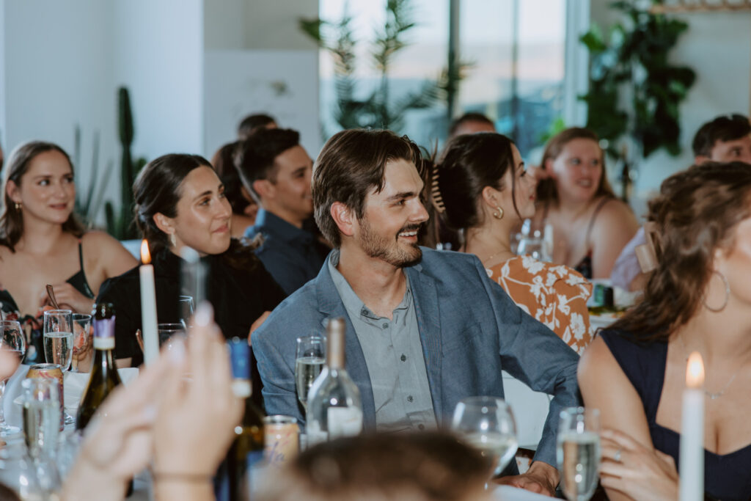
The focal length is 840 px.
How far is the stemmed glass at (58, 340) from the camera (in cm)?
205.9
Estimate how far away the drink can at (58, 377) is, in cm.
187.7
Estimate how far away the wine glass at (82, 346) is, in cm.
211.9
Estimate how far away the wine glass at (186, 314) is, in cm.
212.1
